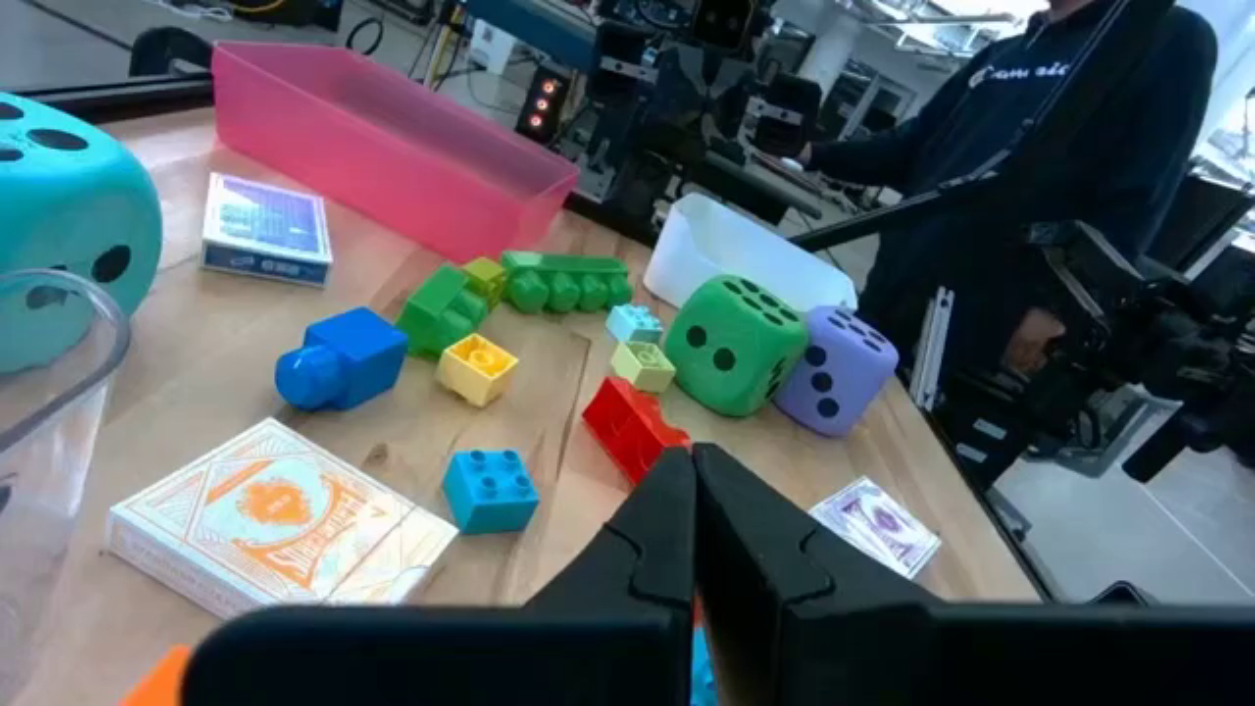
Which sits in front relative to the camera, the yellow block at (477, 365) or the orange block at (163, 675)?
It's the orange block.
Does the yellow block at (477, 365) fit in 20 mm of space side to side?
No
